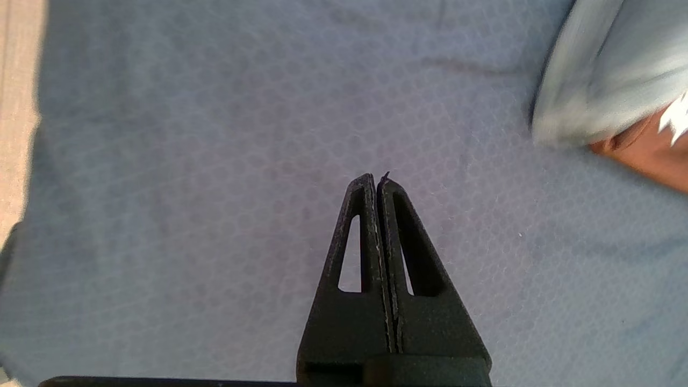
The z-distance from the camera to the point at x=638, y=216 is 231 millimeters.
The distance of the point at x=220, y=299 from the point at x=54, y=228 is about 77 millimeters.
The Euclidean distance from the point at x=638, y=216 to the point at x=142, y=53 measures 303 millimeters.
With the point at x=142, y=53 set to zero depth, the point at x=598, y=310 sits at 112 millimeters.
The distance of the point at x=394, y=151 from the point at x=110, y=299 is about 149 millimeters.
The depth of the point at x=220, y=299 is 168 millimeters.
